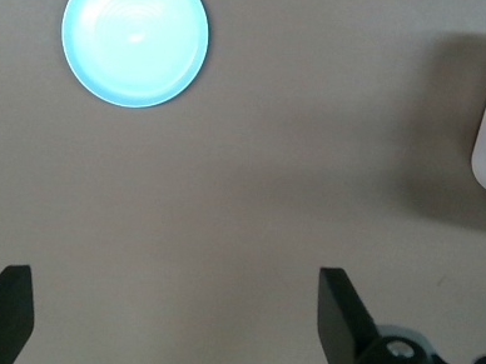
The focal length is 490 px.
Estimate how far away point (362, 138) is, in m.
0.65
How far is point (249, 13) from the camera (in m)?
0.63
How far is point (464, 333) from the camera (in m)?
0.69
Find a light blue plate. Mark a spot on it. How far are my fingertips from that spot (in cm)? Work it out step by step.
Where the fingertips would meet: pixel (175, 295), depth ≈ 16.4 cm
Light blue plate: pixel (133, 21), depth ≈ 61.9 cm
Ahead = object depth - fingertip depth = 61.9 - 16.4 = 45.5 cm
Right of the fingertips ≈ -8.2 cm
Down from the fingertips ≈ -17.7 cm
Total distance = sqrt(ahead^2 + right^2 + down^2) = sqrt(45.5^2 + (-8.2)^2 + (-17.7)^2) = 49.5 cm
